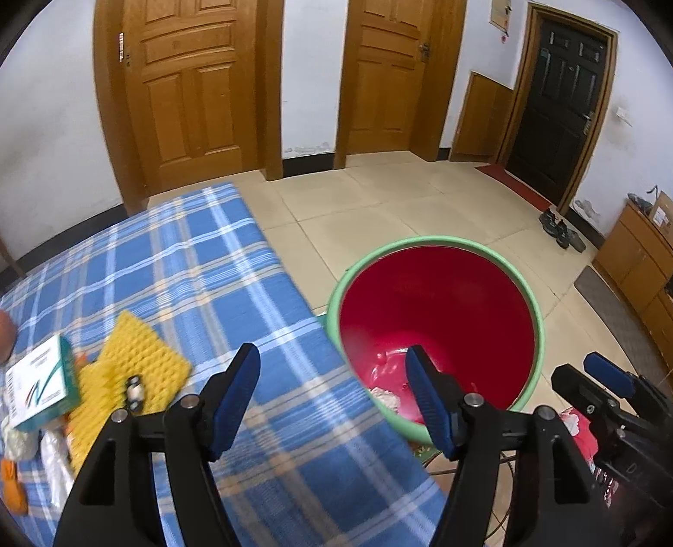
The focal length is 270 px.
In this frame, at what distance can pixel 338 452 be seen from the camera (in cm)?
13.9

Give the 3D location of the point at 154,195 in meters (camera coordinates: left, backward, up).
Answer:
(1.179, -1.377, 0.515)

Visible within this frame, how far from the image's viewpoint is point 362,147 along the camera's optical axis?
1894 millimetres

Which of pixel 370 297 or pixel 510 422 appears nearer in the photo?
pixel 510 422

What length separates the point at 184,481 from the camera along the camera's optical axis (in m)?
0.04

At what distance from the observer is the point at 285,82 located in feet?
3.70

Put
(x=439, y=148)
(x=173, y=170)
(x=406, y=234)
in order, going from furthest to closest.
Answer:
1. (x=439, y=148)
2. (x=173, y=170)
3. (x=406, y=234)

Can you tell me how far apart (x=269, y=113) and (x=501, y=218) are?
155.5cm

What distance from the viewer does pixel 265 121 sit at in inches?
49.87

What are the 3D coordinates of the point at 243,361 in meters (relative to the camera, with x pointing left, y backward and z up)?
(0.037, -0.097, -0.035)

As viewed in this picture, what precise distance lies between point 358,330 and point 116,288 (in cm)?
32.9

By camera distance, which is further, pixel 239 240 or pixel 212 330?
pixel 239 240

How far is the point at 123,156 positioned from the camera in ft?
3.27

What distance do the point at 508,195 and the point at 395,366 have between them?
6.725ft

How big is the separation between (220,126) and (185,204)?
1.37 meters

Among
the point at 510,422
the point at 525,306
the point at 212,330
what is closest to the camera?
the point at 510,422

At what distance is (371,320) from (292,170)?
1.38m

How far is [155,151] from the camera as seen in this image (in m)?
1.20

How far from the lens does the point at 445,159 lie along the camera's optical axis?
2104 mm

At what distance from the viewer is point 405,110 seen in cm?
182.4

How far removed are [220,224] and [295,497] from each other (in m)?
0.28

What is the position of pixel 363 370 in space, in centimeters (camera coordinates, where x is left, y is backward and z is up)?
(-4.7, -43.8, -16.8)
